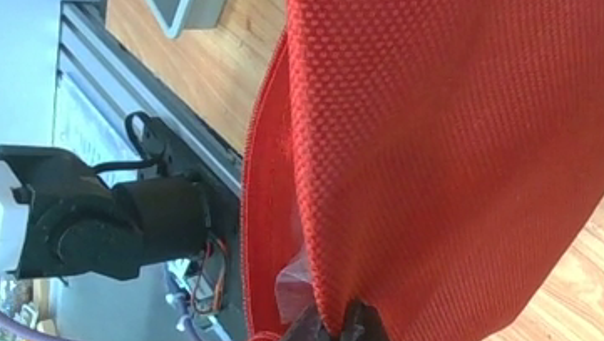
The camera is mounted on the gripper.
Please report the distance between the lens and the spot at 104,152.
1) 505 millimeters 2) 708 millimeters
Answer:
2
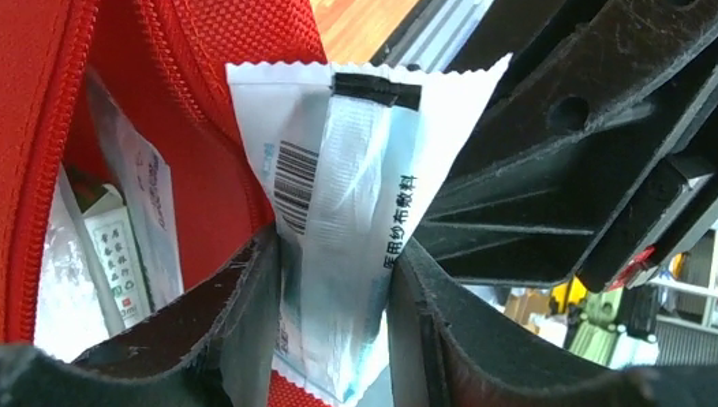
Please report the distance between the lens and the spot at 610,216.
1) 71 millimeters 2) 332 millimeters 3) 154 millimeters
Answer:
3
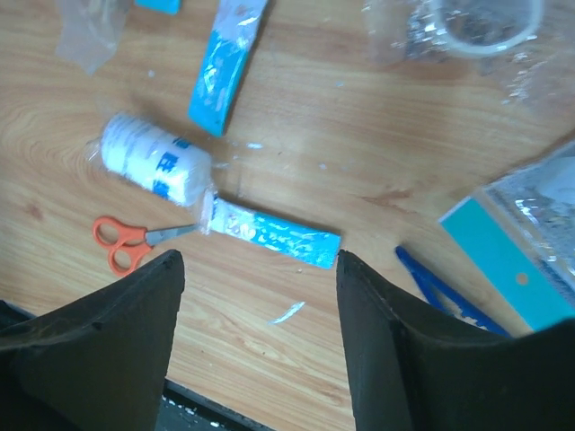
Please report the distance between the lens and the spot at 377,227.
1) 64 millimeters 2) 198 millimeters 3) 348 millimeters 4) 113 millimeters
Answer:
2
